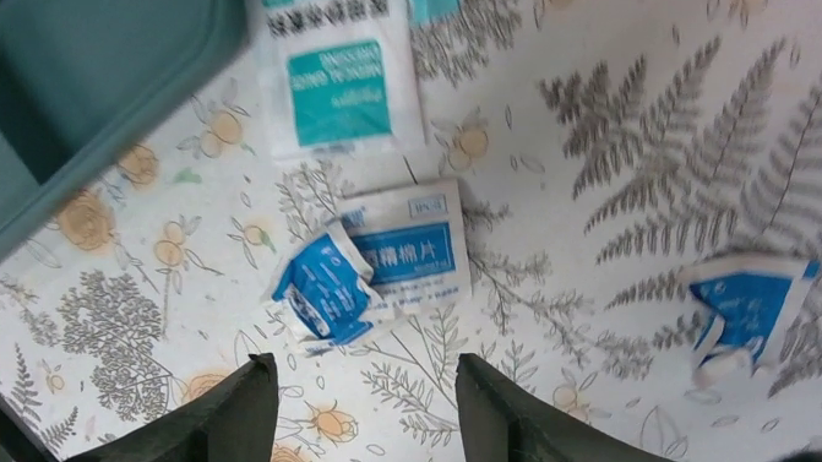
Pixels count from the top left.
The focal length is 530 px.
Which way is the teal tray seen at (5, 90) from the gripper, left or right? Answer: Left.
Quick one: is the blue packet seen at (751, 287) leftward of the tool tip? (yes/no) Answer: No.
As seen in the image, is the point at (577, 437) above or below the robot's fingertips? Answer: Below.
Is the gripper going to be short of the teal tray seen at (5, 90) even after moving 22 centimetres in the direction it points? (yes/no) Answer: No.
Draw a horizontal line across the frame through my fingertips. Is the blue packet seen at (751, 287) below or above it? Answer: Above.
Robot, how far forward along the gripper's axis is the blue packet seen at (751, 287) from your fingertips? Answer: 1.4 inches.
